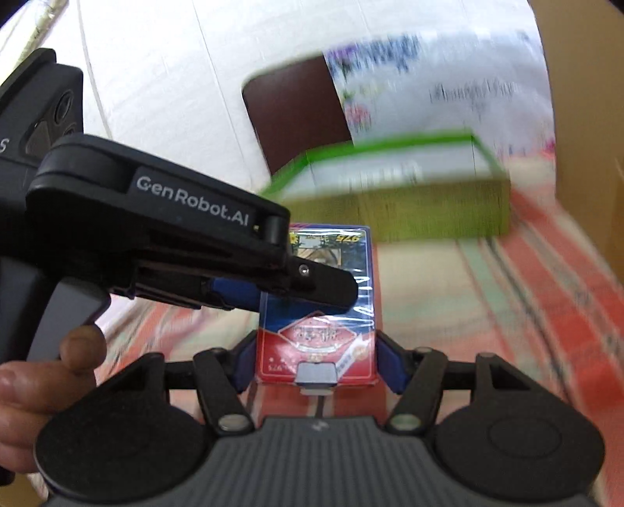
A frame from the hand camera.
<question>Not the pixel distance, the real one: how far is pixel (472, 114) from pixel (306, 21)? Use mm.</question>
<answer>336</answer>
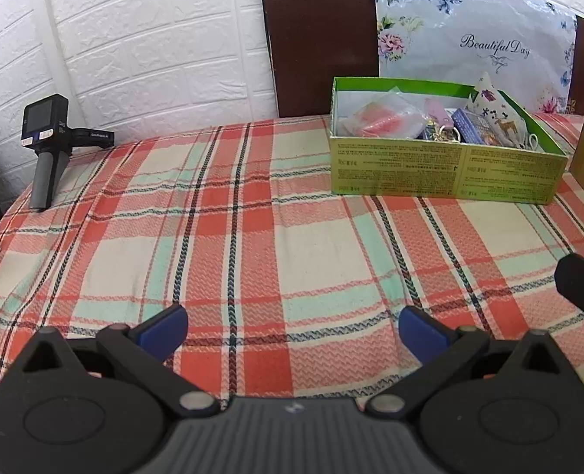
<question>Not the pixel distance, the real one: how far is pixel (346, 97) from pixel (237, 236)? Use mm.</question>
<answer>285</answer>
